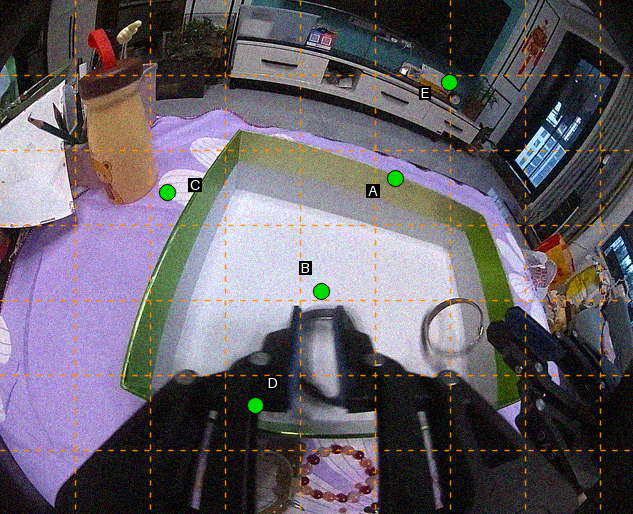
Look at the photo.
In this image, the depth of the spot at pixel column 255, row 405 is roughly 2.4 inches.
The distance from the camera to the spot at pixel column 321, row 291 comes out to 8.1 inches.
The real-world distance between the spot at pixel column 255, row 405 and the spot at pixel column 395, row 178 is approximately 8.3 inches.
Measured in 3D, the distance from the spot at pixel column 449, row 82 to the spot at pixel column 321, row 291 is 89.5 inches.
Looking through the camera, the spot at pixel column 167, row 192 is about 8.5 inches away.
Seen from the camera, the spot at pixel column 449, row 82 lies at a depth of 58.6 inches.
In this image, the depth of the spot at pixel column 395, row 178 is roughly 8.4 inches.
